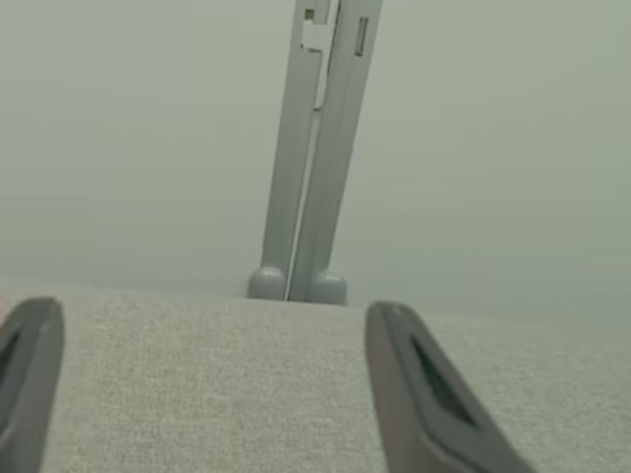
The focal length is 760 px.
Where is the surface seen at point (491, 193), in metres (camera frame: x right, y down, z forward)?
(0.178, -0.042, 0.823)

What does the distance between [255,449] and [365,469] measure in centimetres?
4.8

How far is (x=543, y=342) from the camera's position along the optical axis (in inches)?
18.93

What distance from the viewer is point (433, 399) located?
0.089m

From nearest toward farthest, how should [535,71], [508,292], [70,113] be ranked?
[70,113]
[535,71]
[508,292]

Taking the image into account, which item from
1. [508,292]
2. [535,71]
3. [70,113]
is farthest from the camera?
[508,292]

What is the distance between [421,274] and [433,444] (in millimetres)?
773

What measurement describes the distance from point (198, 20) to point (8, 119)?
0.205 metres

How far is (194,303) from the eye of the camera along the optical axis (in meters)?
0.454

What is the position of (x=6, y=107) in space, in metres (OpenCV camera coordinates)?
(-0.294, -0.125, 0.696)

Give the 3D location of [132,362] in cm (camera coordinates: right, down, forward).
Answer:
(-9.3, 6.5, 37.4)

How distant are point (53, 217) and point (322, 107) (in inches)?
11.50

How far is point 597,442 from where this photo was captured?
37.9cm

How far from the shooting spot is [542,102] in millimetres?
795

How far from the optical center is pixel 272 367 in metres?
0.395

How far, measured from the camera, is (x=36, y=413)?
0.084m

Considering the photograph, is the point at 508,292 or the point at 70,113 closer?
the point at 70,113

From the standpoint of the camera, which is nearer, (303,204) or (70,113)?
(70,113)

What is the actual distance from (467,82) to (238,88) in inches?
8.71

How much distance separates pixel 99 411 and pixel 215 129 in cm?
45.4

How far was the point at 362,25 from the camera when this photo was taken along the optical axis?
2.402 feet

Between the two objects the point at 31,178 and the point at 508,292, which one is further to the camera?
the point at 508,292

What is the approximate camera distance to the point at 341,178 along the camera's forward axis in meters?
0.788
